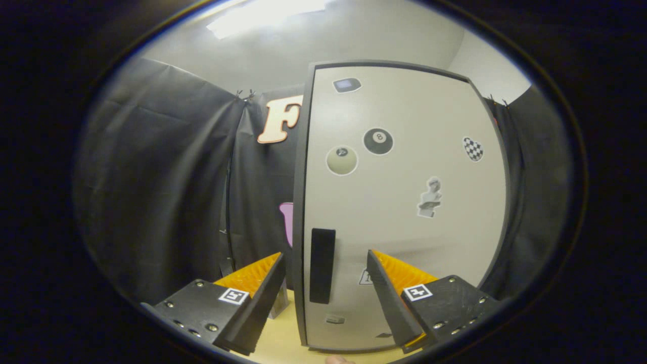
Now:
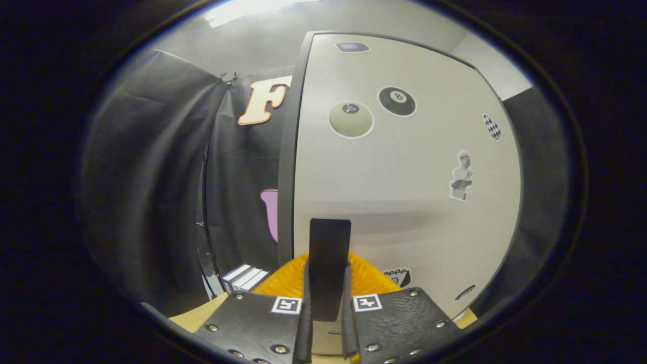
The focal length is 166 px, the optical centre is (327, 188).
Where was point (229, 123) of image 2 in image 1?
[249, 140]
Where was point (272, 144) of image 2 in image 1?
[288, 162]
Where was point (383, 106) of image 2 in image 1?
[366, 147]
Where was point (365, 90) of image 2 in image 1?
[354, 132]
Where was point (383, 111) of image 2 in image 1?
[366, 152]
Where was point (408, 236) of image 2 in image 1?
[383, 244]
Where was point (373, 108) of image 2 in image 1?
[358, 150]
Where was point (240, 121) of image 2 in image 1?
[260, 140]
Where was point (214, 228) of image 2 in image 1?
[236, 235]
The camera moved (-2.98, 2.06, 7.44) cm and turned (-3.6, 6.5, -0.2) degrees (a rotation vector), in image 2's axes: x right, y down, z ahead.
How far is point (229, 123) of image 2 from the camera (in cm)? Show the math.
Same point in image 1: (249, 140)
Lens distortion: too large to triangulate
Estimated depth ≈ 68.8 cm
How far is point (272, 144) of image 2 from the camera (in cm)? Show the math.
Same point in image 1: (288, 162)
Lens distortion: too large to triangulate
Estimated depth ≈ 66.3 cm
